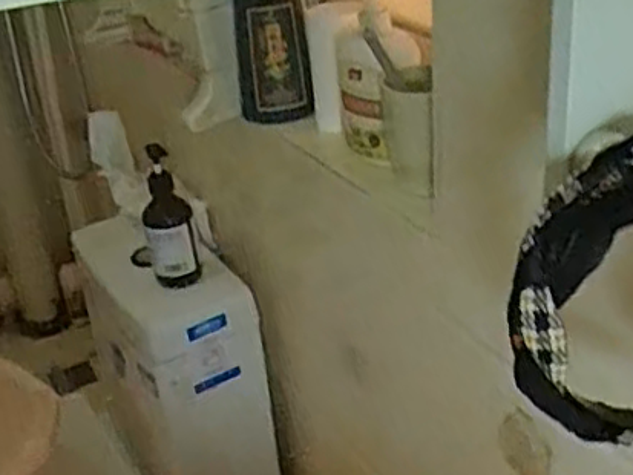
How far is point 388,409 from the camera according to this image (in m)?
1.12

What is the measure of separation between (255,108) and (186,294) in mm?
254

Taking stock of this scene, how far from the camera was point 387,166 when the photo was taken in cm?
87.9

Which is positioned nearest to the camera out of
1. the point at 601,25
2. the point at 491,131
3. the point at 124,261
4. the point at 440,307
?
the point at 601,25

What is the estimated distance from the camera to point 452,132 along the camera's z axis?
29.26 inches

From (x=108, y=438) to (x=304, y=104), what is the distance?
52.6 cm

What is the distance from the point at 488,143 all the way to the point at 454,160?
0.05 metres

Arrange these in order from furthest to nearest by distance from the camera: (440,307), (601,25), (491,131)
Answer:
(440,307)
(491,131)
(601,25)

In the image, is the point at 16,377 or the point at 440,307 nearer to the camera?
the point at 440,307

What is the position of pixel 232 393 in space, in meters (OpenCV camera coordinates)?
(-0.108, 0.199, 1.161)

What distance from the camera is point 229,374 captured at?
1.15 metres

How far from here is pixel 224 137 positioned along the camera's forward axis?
1082 millimetres

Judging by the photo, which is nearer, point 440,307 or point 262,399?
point 440,307

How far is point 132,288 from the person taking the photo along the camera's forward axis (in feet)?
3.98

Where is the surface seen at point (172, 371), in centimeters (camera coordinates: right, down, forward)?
(-18.0, 16.8, 113.6)

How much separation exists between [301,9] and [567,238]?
67.4 cm

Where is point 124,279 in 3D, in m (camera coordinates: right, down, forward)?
(-0.254, 0.056, 1.206)

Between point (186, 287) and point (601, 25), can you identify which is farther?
point (186, 287)

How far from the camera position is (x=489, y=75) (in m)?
0.67

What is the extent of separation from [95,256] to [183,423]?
0.25m

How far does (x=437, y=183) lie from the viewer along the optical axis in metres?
0.81

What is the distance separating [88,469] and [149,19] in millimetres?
590

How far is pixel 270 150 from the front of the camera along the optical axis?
108.8cm
